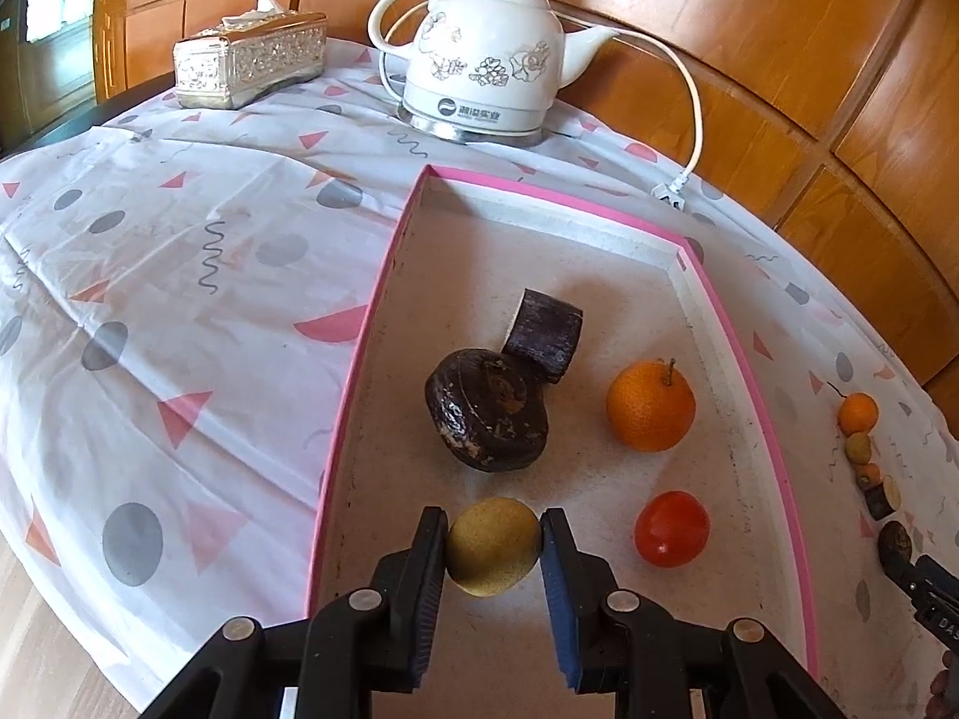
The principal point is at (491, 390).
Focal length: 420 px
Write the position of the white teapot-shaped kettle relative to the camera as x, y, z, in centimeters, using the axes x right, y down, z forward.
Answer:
(0.1, -28.9, 25.6)
